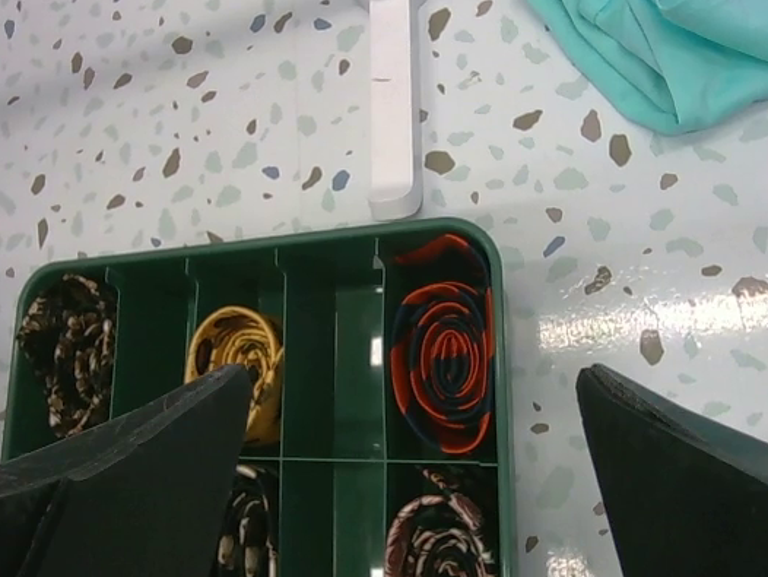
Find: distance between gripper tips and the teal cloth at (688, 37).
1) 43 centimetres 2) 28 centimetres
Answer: 2) 28 centimetres
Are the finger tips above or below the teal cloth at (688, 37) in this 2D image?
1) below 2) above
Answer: 1) below
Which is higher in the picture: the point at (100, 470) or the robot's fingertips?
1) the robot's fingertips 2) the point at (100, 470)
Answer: 1) the robot's fingertips
